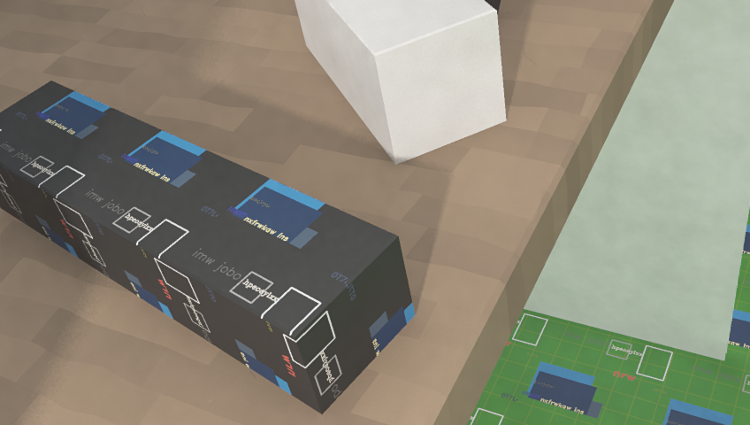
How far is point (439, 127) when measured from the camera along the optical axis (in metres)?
0.341

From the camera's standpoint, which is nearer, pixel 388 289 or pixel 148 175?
pixel 388 289

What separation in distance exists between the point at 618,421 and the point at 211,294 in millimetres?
1164

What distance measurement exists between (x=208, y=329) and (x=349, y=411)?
5.6cm

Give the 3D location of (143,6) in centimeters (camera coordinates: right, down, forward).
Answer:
(-13.2, -11.8, 49.2)

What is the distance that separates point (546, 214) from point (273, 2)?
0.224 m

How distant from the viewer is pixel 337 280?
0.817ft

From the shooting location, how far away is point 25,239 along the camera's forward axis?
35.0cm

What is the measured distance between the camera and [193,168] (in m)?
0.302

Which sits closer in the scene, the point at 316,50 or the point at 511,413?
the point at 316,50

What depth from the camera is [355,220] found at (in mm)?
267

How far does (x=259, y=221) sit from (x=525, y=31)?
7.46 inches

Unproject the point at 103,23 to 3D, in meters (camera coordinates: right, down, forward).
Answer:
(-0.154, -0.107, 0.485)

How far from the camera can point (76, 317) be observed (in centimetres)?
31.1

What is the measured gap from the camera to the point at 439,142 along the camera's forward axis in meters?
0.346

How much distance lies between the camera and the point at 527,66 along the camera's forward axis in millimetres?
381

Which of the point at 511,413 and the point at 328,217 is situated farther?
the point at 511,413

